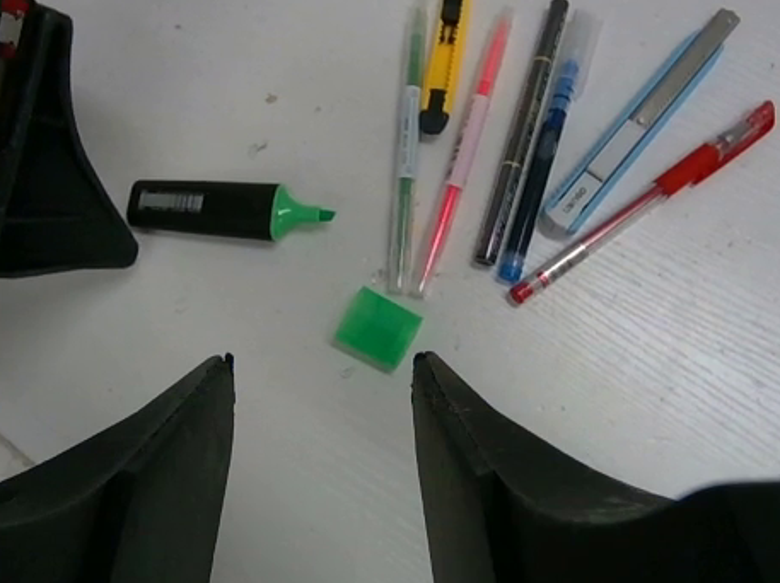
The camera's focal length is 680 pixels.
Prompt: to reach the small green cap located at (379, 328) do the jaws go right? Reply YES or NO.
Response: YES.

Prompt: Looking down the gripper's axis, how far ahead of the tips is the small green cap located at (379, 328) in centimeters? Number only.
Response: 9.0

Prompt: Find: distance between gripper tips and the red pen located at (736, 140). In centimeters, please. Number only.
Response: 25.1

